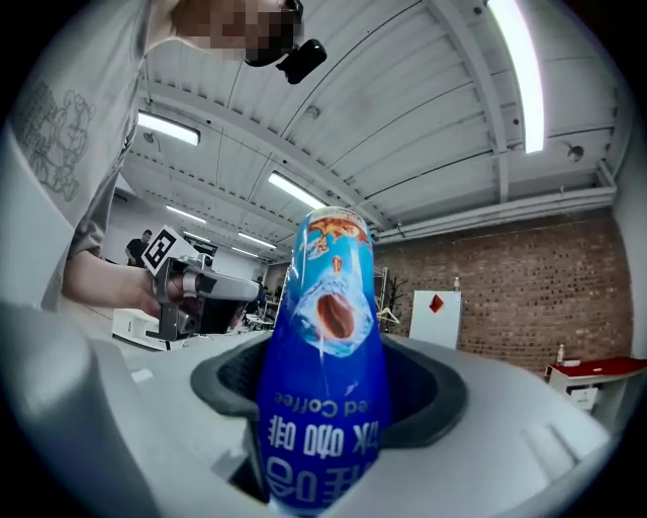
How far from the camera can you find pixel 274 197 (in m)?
2.81

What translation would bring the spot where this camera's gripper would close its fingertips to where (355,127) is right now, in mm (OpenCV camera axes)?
(304, -1417, 1189)

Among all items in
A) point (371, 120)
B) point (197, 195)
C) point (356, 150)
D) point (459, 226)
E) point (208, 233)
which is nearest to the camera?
point (371, 120)

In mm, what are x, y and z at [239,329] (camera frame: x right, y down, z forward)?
(-2294, 1855, 3456)

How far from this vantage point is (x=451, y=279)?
6.061 feet

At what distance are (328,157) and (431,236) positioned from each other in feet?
6.74

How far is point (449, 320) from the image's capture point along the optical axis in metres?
1.27

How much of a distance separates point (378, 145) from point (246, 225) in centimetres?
429.9

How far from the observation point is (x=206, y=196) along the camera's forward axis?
9.922 feet

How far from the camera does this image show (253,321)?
7.494 ft

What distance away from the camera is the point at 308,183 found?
229.1 centimetres

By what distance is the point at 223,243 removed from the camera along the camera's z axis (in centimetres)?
529.0

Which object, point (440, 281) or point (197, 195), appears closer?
point (440, 281)

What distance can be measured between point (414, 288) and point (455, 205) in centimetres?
149.6

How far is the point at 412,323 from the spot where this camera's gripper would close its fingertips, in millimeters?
1915

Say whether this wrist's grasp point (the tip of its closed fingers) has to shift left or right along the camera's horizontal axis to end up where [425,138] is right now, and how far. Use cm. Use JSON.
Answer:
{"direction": "right", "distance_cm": 102.7}

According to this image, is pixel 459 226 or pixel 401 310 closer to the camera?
pixel 459 226

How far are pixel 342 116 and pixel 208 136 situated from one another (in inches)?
72.15

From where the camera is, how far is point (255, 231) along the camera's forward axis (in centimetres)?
475.9

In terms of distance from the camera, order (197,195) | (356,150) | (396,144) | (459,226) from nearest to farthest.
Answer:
(396,144) < (356,150) < (459,226) < (197,195)

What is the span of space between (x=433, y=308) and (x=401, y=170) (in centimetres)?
170.5

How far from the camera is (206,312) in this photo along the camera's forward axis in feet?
0.60

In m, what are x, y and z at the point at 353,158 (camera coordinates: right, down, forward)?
(0.329, -1.247, 1.689)

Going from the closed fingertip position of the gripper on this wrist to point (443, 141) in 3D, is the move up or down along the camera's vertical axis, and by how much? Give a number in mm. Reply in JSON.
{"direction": "up", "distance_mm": 1283}

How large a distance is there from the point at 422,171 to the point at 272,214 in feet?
10.15

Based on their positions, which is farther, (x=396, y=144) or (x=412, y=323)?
(x=412, y=323)

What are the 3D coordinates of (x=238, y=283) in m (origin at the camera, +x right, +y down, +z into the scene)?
(-0.118, 0.034, 0.185)
